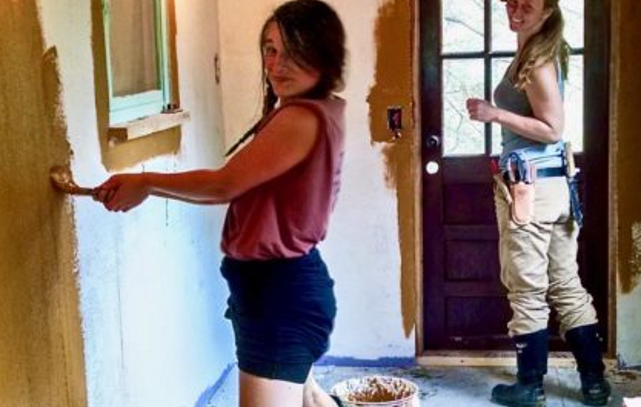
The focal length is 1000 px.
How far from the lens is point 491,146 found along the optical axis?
4209 mm

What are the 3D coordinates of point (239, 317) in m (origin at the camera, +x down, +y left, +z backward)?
(0.27, 0.20, -2.40)

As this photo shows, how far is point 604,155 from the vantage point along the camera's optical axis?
13.6ft

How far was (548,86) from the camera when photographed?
348 cm

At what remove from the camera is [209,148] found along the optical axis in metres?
4.10

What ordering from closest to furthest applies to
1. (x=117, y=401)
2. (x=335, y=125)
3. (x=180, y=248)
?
(x=335, y=125)
(x=117, y=401)
(x=180, y=248)

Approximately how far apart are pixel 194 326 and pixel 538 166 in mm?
1438

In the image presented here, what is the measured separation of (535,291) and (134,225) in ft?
5.00

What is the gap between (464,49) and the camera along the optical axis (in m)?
4.15

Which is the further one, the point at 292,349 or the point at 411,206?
the point at 411,206

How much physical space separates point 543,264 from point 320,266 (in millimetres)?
1566

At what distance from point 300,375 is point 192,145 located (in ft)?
5.47

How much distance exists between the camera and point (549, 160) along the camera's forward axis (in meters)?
3.64

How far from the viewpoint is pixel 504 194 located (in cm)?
368

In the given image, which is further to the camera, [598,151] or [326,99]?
[598,151]

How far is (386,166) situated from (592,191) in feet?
2.87

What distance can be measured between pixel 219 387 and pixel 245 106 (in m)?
1.20

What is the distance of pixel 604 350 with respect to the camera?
14.1ft

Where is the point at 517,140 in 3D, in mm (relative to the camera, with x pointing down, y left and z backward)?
(-232, -723, -3636)

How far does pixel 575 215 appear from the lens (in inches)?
148

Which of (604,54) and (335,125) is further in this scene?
(604,54)

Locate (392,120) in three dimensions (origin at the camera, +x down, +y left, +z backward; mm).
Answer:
(-349, -304, -4170)

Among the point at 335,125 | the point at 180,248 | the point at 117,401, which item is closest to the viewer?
the point at 335,125
